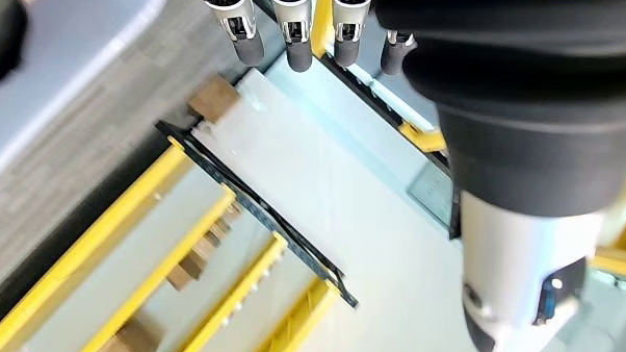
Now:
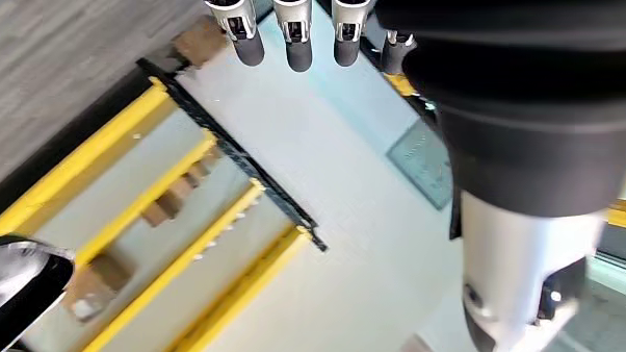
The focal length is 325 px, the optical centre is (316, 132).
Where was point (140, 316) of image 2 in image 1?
out of view
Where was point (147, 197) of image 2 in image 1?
[170, 260]
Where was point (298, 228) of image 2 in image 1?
[326, 282]
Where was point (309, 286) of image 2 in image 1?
[342, 343]
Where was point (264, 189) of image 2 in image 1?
[287, 242]
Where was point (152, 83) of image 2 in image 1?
[170, 143]
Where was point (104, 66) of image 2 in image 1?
[125, 133]
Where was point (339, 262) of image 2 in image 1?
[370, 317]
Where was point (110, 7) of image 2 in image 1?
[129, 80]
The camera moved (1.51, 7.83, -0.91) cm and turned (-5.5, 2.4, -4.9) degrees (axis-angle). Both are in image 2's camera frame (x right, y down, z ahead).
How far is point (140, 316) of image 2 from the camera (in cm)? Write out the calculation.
Same point in image 1: out of view, so can't triangulate
Depth ≈ 157.3 cm
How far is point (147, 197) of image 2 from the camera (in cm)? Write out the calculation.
Same point in image 1: (170, 260)
Lens distortion: small
With the camera's turn undone = (170, 260) rotated by (5.5, -2.4, 4.9) degrees = (149, 214)
Disparity in y = 214 - 197 = 17 px
Pixels from centre = 214 - 132 = 82 px
Depth = (focal length · move down - pixels from centre · move ahead) / disparity = (325 · 7.83 - 82 · (-0.91)) / 17 = (2544.75 - (-74.62)) / 17 = 2619.37 / 17 = 154.1 cm
